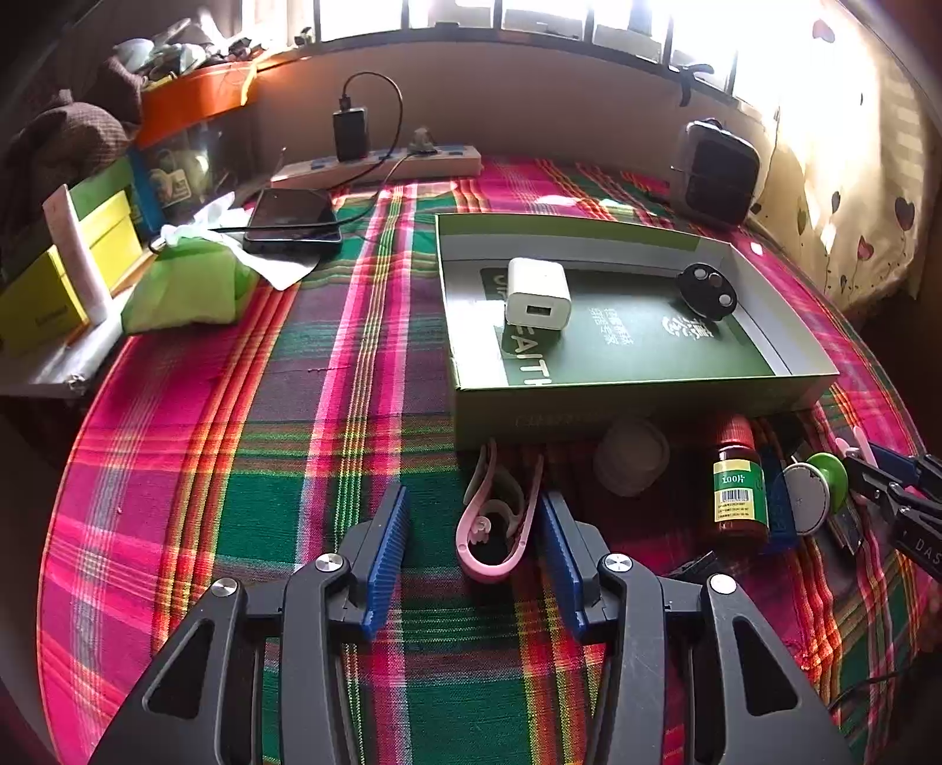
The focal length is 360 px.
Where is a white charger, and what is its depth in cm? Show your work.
Position in the image: (537, 293)
Edge pixels: (506, 290), (570, 297)
Size in the image = sqrt((570 - 506)**2 + (297 - 290)**2) = 64 px
Real size ~ 3.2 cm
Depth = focal length * real size / size in the image = 360 * 3.2 / 64 = 18.0 cm
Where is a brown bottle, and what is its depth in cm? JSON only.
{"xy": [738, 491], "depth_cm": 9.8}
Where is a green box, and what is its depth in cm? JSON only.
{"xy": [641, 405], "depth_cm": 12.6}
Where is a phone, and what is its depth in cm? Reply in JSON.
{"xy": [292, 220], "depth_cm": 23.5}
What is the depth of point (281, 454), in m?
0.14
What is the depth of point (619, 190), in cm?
38.7
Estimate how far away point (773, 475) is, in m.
0.12
